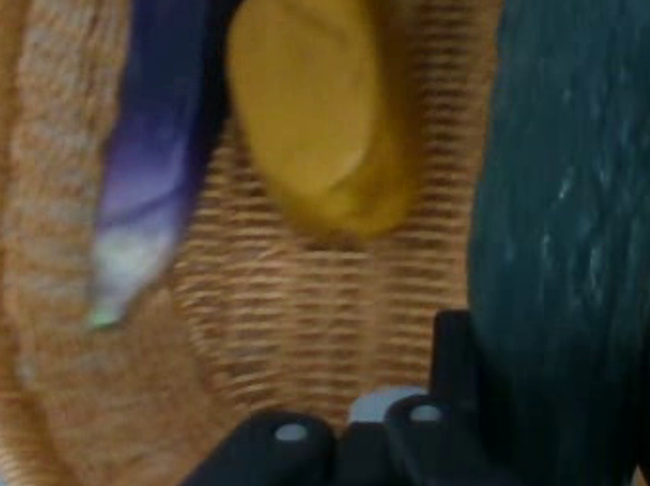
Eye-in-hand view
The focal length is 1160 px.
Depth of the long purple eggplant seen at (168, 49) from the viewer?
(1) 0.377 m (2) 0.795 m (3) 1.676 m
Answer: 1
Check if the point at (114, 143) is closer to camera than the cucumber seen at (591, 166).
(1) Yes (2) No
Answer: 2
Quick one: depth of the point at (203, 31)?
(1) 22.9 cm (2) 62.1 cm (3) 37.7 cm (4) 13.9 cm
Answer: 3
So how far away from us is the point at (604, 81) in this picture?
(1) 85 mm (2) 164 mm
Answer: 2
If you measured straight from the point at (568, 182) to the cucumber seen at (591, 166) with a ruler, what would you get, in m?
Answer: 0.004 m.
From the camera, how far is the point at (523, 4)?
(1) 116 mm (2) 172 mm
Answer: 2
